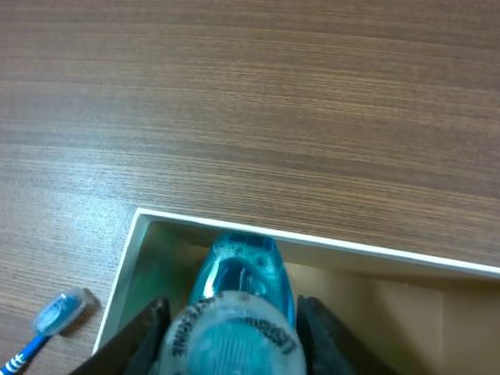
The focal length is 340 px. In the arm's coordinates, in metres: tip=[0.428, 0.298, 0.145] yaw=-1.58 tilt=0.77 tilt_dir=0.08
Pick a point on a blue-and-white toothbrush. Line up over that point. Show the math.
Blue-and-white toothbrush: at (59, 313)
Going straight down, the gripper lands at: (241, 310)
Error right in the image: about -0.140 m
Error up in the image: about -0.004 m
Image right, in the arm's axes = (cos(yaw), sin(yaw)) = (cos(-1.58), sin(-1.58)) = (-0.009, -1.000)
Image up, in the arm's axes = (-sin(yaw), cos(yaw)) = (1.000, -0.009)
Move = error right * image right + error up * image up = -0.140 * (-0.009, -1.000) + (-0.004) * (1.000, -0.009) = (-0.003, 0.140) m
Target = tip + move = (0.428, 0.298) + (-0.003, 0.140) = (0.425, 0.438) m
Distance to move = sqrt((-0.003)^2 + 0.140^2) = 0.140 m
Lined up before the move (within 0.02 m)? 0.140 >= 0.02, so no
